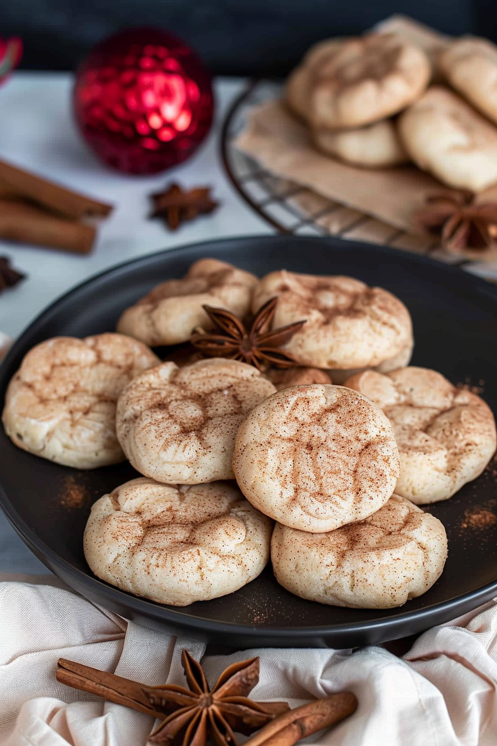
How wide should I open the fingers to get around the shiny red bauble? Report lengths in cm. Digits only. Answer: 7
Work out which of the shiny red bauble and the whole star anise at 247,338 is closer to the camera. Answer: whole star anise
